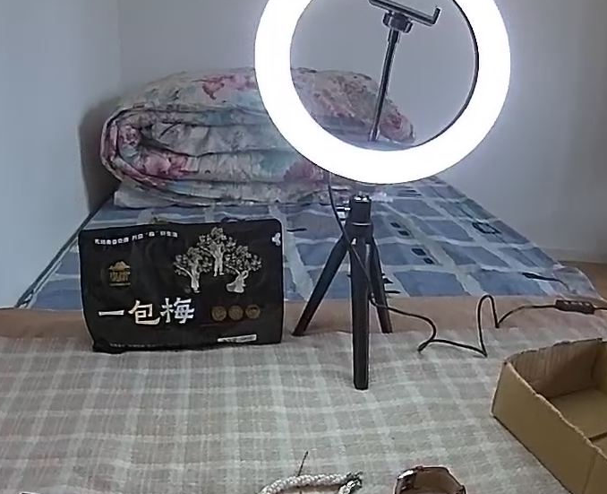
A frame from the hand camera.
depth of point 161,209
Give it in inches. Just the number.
50.1
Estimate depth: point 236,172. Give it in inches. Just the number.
51.3
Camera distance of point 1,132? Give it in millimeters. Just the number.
748
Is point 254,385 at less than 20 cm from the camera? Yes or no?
No
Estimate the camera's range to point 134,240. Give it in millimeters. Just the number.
607
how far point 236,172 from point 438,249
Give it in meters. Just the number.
0.511
